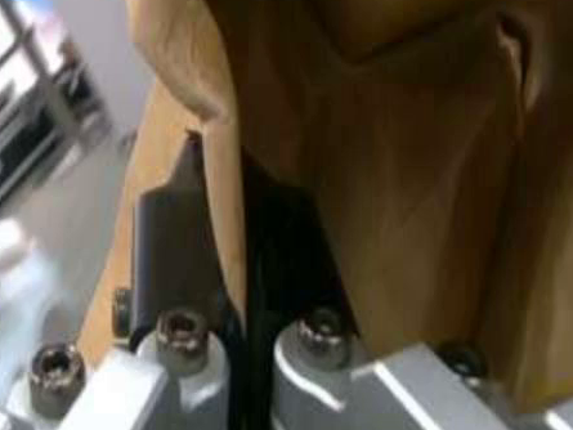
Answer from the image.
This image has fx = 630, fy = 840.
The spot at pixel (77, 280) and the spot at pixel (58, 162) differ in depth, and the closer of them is the spot at pixel (77, 280).
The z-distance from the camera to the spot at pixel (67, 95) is 2.75m.
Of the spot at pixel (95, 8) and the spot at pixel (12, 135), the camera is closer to the spot at pixel (95, 8).
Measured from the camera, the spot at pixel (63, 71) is 2.79m away.
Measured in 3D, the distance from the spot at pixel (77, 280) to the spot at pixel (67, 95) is 1.24m.
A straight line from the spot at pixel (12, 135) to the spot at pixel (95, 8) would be 1.04m long.
